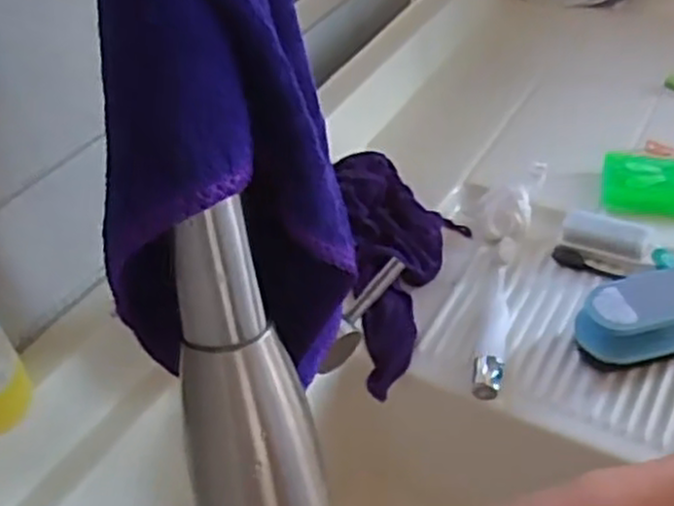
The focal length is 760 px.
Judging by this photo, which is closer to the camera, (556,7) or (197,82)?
(197,82)

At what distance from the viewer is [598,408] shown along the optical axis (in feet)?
1.824

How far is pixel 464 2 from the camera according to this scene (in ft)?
3.043

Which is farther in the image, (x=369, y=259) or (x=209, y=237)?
(x=369, y=259)

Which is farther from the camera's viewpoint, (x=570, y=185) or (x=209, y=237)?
(x=570, y=185)

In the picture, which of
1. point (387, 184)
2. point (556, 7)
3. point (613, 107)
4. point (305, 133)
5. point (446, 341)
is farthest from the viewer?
point (556, 7)

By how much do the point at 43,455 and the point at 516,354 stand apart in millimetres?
347

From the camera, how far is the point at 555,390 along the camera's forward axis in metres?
0.568

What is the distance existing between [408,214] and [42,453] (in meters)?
0.346

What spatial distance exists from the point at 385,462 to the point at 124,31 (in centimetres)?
54.9

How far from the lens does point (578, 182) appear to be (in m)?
0.728

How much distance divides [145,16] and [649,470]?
0.356m

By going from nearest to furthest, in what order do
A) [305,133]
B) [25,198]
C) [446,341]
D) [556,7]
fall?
[305,133], [25,198], [446,341], [556,7]

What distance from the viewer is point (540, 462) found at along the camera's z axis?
2.236ft

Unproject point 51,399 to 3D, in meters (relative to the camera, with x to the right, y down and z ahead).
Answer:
(-0.190, 0.098, 0.523)

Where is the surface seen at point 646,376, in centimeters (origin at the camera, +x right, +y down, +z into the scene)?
(23.8, 9.5, 56.5)

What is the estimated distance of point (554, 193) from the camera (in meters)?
0.728

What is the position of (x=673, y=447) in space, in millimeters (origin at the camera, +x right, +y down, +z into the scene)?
(242, 140, 525)

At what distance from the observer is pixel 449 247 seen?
0.694 meters

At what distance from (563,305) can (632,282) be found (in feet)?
0.255

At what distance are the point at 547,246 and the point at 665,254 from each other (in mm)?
108

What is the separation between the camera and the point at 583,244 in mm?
657

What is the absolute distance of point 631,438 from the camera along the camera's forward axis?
53.5cm
